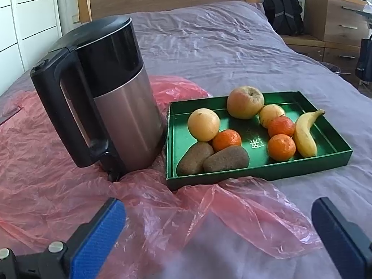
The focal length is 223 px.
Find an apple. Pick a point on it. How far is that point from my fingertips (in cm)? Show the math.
Where the fingertips would meet: at (219, 195), depth: about 12.9 cm
Apple: at (246, 102), depth: about 41.4 cm
Ahead = object depth - fingertip depth = 41.4 - 12.9 = 28.5 cm
Right of the fingertips: about 5.2 cm
Down from the fingertips: about -9.6 cm
Distance = sqrt(ahead^2 + right^2 + down^2) = sqrt(28.5^2 + 5.2^2 + (-9.6)^2) = 30.5 cm
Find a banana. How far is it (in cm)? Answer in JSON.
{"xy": [305, 132], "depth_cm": 35.8}
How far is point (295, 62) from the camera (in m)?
0.77
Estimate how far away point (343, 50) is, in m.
1.53
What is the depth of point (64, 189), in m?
0.29
